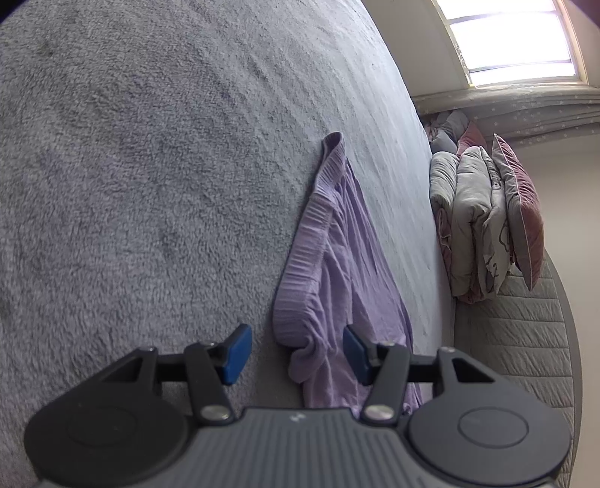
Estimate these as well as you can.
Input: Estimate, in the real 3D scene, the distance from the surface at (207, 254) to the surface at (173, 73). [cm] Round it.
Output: roughly 11 cm
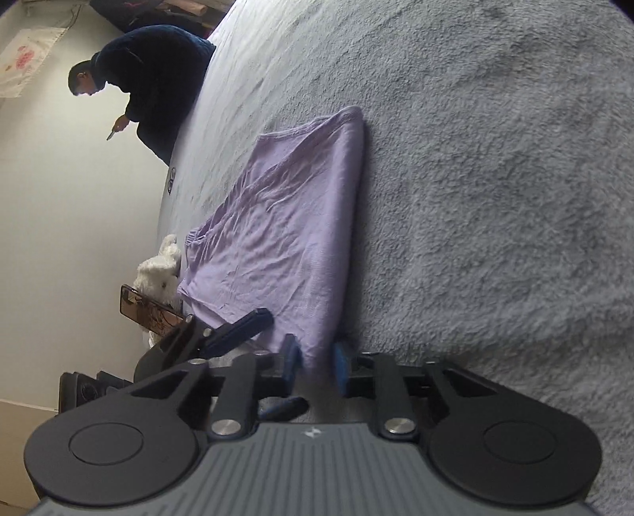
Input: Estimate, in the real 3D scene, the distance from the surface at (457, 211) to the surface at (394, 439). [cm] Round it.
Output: roughly 9 cm
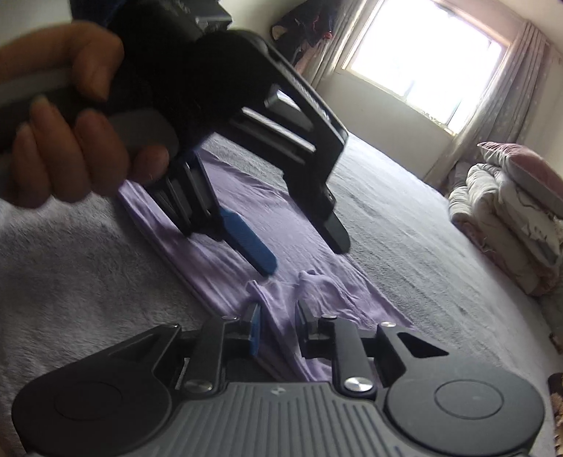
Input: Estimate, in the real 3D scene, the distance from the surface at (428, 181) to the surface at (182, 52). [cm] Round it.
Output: roughly 263 cm
